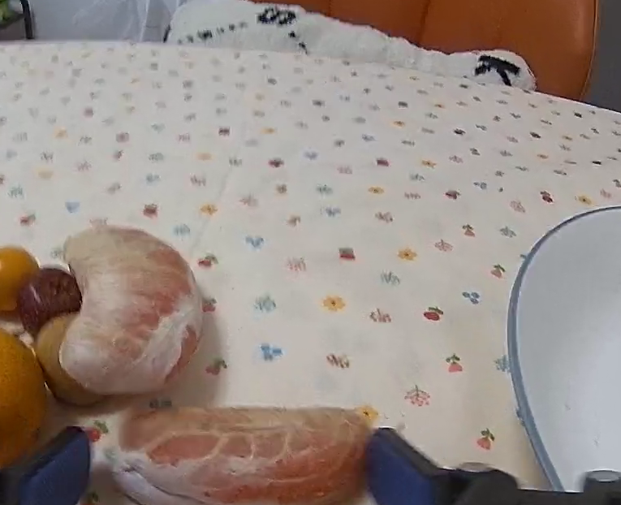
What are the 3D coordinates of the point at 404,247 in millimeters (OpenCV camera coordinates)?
(40, -2, 254)

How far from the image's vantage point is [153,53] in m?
0.435

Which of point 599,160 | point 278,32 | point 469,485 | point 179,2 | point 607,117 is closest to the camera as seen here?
point 469,485

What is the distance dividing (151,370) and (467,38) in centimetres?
64.8

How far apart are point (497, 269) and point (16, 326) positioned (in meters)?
0.189

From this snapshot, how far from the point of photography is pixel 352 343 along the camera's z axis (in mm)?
205

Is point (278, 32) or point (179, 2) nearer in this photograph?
point (278, 32)

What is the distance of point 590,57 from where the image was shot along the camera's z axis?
549 millimetres

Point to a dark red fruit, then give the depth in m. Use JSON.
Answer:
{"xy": [48, 297], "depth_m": 0.181}

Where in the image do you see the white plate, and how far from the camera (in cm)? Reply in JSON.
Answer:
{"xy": [616, 325], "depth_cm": 20.6}

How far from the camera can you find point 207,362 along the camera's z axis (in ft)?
0.631

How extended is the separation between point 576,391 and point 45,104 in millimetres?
336

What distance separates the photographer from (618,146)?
1.217 ft

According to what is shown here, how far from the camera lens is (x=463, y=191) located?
29.1 centimetres

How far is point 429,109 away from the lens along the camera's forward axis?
1.243 ft

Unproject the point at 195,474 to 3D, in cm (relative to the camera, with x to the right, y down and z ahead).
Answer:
(-2.7, 5.3, 13.7)

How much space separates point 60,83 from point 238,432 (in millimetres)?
325

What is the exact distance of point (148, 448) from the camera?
142 millimetres

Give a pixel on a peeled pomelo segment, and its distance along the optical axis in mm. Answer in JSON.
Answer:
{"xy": [243, 472], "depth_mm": 138}

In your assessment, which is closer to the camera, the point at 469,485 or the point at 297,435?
the point at 469,485
